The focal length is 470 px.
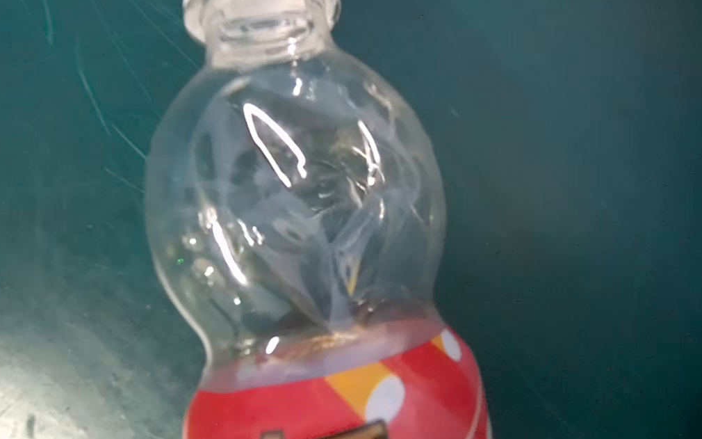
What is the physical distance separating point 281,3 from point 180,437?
0.103 metres

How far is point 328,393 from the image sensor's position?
72 millimetres

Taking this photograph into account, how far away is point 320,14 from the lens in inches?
3.63

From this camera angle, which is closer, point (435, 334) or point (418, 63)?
point (435, 334)

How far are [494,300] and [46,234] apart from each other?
0.398ft

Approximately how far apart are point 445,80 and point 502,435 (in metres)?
0.094

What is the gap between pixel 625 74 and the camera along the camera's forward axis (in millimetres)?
133

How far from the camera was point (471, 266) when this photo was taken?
12.9 cm

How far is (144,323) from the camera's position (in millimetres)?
126

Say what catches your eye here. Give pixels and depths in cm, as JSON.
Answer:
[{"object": "bottle", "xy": [335, 424], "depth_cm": 7.0}]

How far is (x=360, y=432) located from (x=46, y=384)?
0.098m

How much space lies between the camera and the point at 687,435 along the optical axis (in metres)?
0.125

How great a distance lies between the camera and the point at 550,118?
5.20 inches

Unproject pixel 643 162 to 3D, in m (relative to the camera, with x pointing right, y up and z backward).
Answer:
(0.084, 0.015, -0.131)

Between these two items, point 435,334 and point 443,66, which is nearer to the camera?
point 435,334

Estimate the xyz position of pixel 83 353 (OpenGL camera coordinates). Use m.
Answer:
(-0.070, -0.033, -0.125)

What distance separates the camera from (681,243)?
0.129 meters
